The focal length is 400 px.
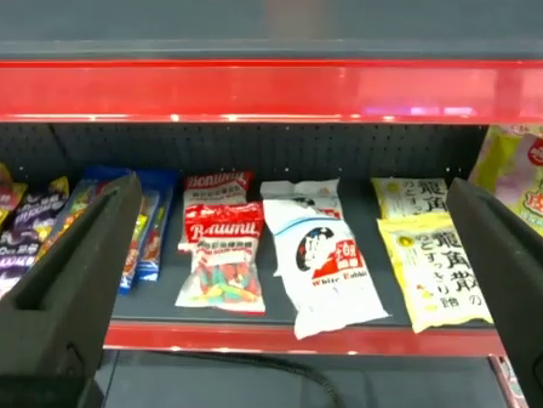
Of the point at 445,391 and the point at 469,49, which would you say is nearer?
the point at 469,49

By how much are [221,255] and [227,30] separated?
320 mm

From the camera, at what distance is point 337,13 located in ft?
0.85

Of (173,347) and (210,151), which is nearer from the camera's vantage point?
(173,347)

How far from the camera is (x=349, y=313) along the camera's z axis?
0.47m

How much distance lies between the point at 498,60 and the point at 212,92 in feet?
0.52

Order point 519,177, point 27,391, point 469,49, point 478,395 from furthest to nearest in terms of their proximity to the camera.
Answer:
point 478,395 > point 519,177 > point 469,49 > point 27,391

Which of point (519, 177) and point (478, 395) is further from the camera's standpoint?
point (478, 395)

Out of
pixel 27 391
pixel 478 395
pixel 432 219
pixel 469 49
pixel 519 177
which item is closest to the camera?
pixel 27 391

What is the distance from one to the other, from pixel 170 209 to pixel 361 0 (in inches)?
15.89

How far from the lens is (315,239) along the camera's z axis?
49.4 centimetres

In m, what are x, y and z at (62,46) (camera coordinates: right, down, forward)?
(-0.124, -0.093, 0.235)

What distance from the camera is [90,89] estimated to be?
23.0 centimetres

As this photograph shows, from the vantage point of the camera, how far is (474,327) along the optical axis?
0.48m

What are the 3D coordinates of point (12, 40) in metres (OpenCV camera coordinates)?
(-0.159, -0.100, 0.244)

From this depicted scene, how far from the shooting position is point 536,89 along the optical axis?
22.3 centimetres

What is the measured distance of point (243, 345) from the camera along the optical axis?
478 mm

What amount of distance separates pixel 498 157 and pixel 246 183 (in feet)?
1.11

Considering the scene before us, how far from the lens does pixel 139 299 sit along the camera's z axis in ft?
1.64

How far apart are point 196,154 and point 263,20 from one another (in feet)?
1.20

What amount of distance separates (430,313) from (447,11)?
1.112 ft

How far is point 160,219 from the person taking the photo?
0.57 meters

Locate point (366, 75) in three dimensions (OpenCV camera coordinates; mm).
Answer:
(53, -71, 222)
